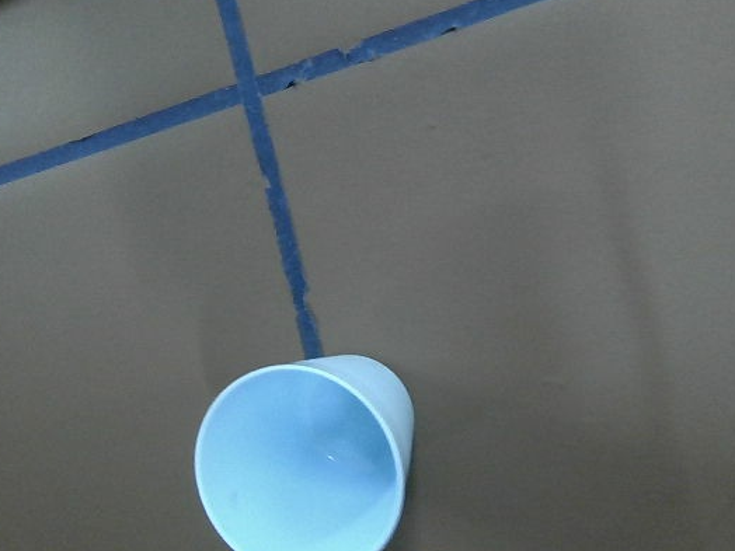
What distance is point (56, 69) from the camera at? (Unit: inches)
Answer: 13.2
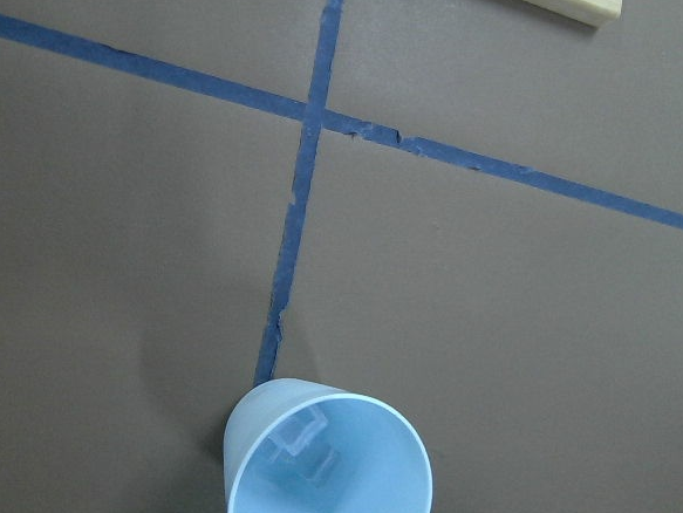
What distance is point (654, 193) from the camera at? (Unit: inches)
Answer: 13.9
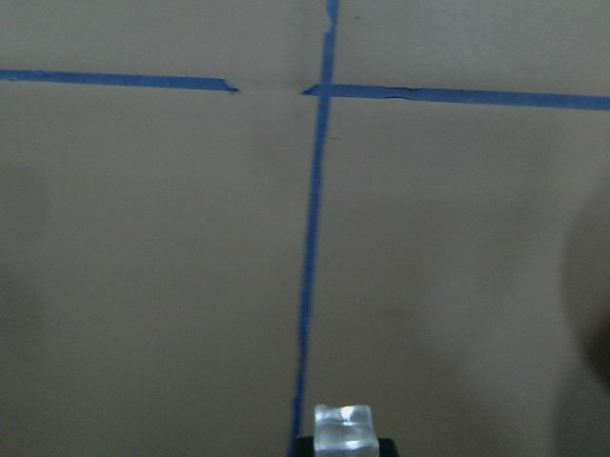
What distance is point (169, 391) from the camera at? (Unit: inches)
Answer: 15.2
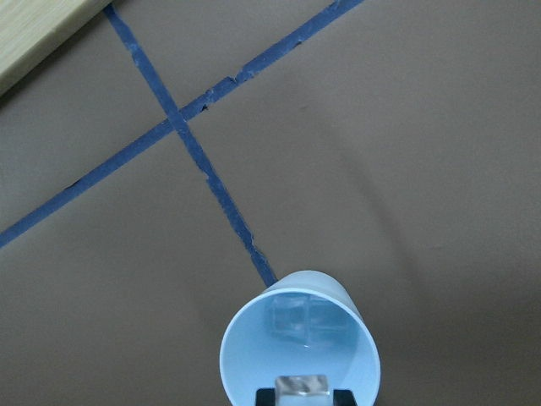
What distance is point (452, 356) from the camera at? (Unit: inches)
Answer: 9.9
